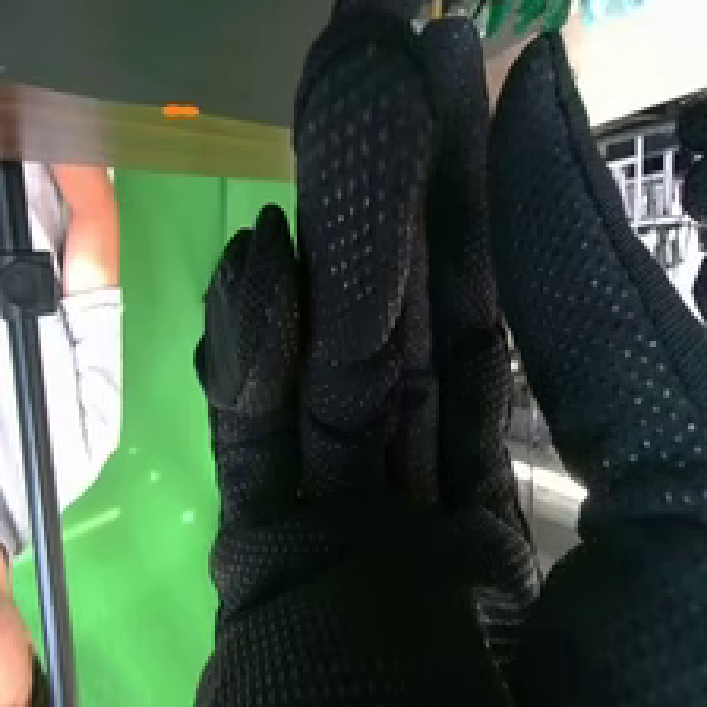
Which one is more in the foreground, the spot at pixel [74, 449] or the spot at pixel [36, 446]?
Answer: The spot at pixel [36, 446]
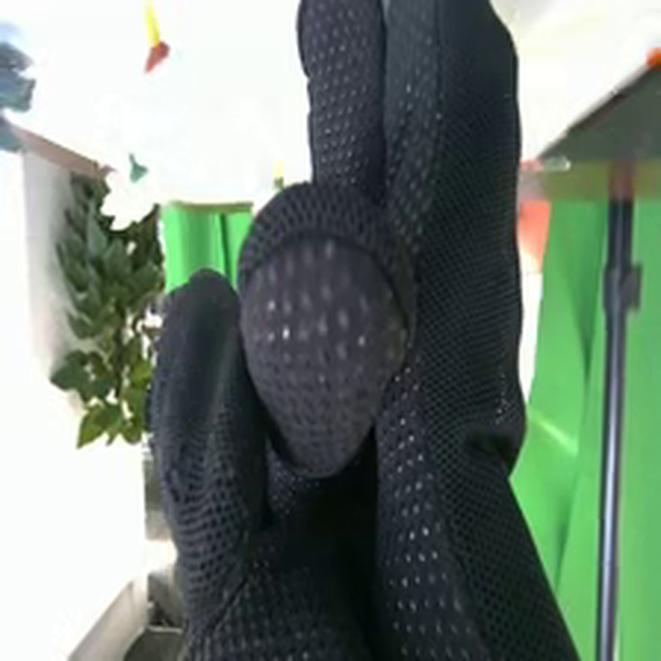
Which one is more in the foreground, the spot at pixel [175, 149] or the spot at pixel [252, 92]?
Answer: The spot at pixel [252, 92]
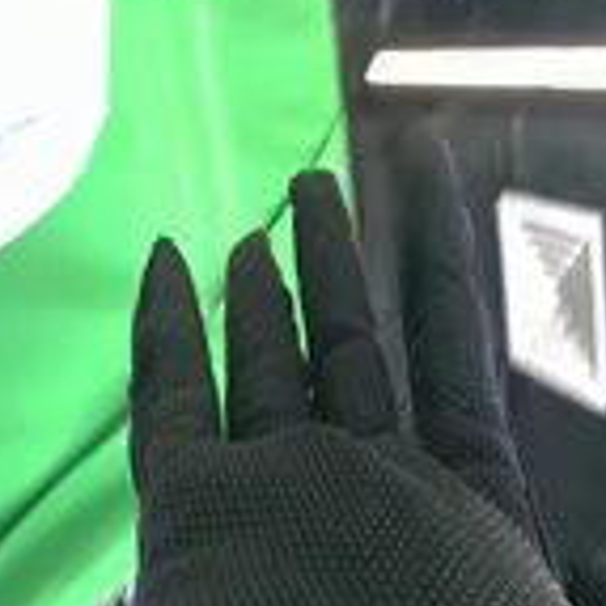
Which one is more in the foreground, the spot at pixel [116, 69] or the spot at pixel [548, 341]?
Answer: The spot at pixel [116, 69]
